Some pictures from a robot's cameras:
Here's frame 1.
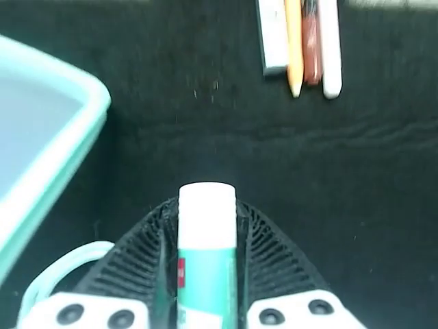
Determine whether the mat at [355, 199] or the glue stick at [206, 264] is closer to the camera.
That's the glue stick.
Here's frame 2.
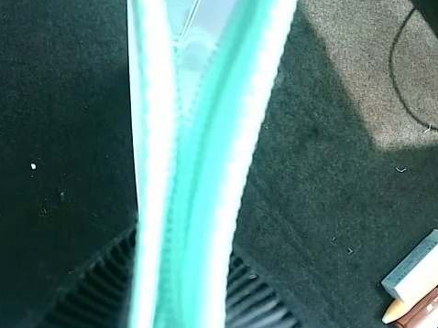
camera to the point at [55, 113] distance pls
226 mm or so.
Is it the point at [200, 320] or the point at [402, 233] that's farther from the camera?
The point at [402, 233] is farther.
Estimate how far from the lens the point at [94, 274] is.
I'd say 101 mm.
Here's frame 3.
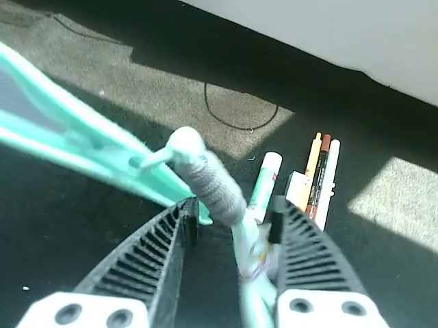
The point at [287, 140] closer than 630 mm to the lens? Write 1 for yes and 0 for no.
1
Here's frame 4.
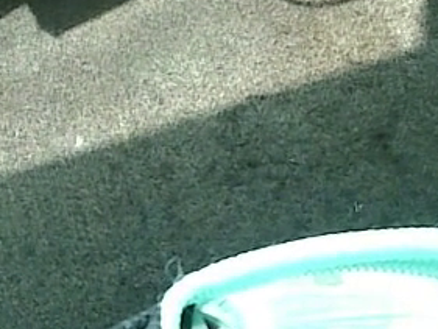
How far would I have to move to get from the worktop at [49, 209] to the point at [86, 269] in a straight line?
~28 mm
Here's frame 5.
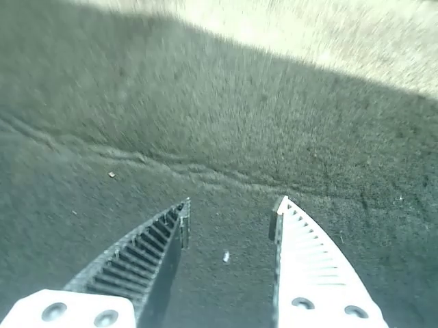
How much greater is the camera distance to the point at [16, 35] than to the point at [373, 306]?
The gap is 140 mm.
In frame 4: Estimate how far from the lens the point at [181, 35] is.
Approximately 287 mm.
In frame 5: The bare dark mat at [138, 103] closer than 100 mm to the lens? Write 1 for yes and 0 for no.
0
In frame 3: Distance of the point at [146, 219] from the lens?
I'd estimate 339 mm.
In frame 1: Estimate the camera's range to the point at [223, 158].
The depth is 235 mm.
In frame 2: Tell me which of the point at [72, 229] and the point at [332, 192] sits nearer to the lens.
The point at [72, 229] is closest.
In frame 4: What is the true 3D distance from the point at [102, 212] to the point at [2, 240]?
Around 41 mm, point to point.
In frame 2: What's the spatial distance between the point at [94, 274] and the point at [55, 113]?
Straight line: 150 mm.
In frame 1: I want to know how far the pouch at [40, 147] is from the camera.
It's about 234 mm away.
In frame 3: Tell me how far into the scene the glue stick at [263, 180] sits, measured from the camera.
It's about 365 mm away.
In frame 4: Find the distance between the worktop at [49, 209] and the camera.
Around 282 mm.
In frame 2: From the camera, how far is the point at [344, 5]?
Estimated at 268 mm.
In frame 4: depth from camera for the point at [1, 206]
That's 282 mm.
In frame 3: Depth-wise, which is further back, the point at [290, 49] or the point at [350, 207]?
The farther one is the point at [290, 49].
